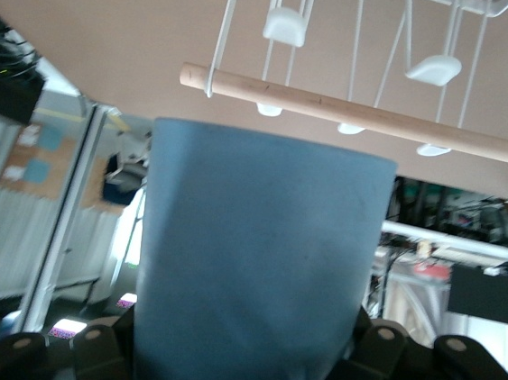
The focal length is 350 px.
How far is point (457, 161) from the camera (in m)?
0.75
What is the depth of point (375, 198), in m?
0.10
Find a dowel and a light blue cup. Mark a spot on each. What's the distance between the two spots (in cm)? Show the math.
Dowel: at (317, 105), depth ≈ 20.8 cm
Light blue cup: at (263, 223), depth ≈ 8.8 cm
Offset in the image plane ≈ 6.0 cm
Depth offset = 20.8 − 8.8 = 12.0 cm
Straight-line distance = √(offset in the image plane² + depth offset²) = √(6.0² + 12.0²) = 13.4 cm
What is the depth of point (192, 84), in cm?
20.7
